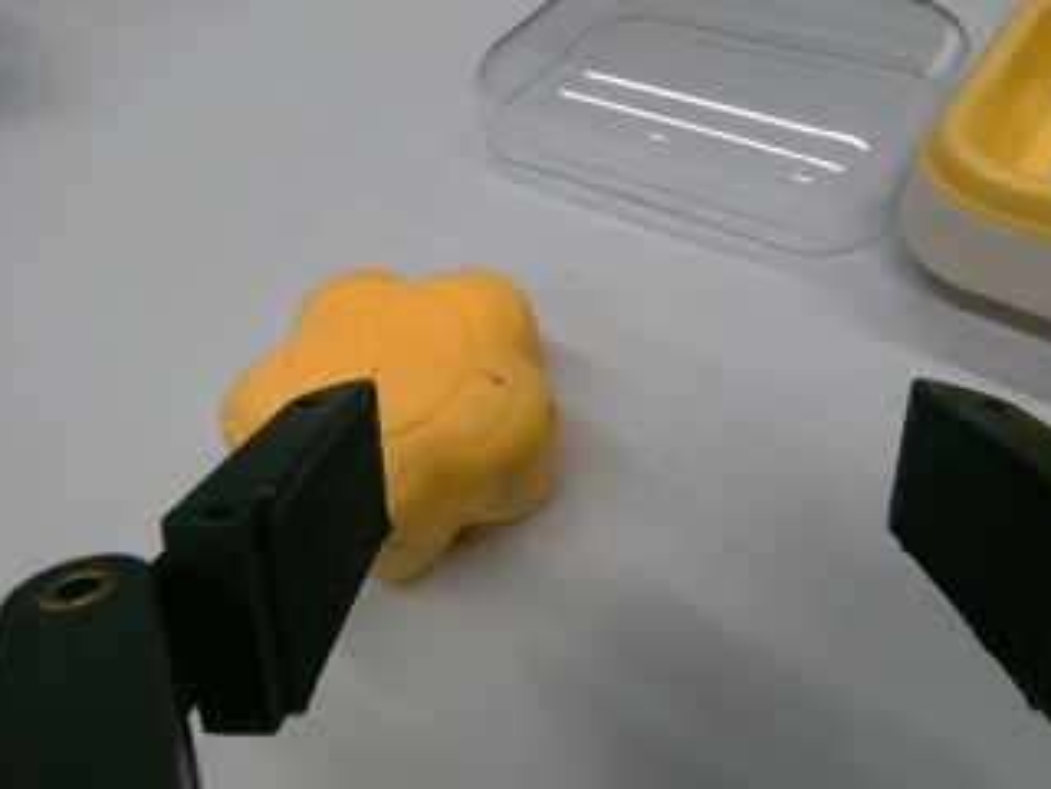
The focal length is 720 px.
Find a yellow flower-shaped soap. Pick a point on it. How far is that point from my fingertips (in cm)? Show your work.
Where the fingertips would meet: at (633, 435), depth ≈ 11.2 cm
Yellow flower-shaped soap: at (435, 336), depth ≈ 13.3 cm
Ahead = object depth - fingertip depth = 13.3 - 11.2 = 2.1 cm
Right of the fingertips ≈ -3.5 cm
Down from the fingertips ≈ -1.7 cm
Total distance = sqrt(ahead^2 + right^2 + down^2) = sqrt(2.1^2 + (-3.5)^2 + (-1.7)^2) = 4.4 cm
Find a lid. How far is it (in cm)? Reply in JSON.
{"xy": [734, 116], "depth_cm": 22.3}
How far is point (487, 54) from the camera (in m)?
0.26
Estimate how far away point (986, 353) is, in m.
0.16
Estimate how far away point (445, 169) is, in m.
0.22
